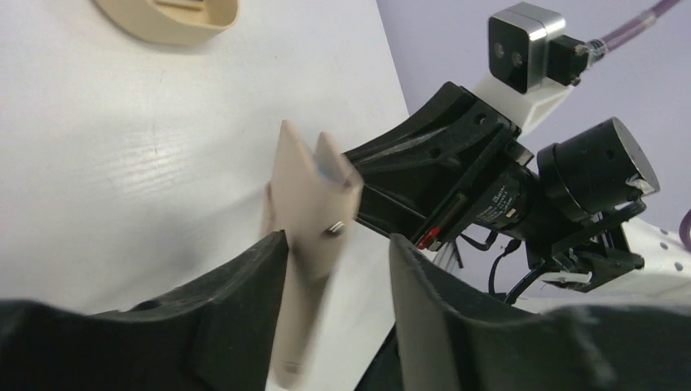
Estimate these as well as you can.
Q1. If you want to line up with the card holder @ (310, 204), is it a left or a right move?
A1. left

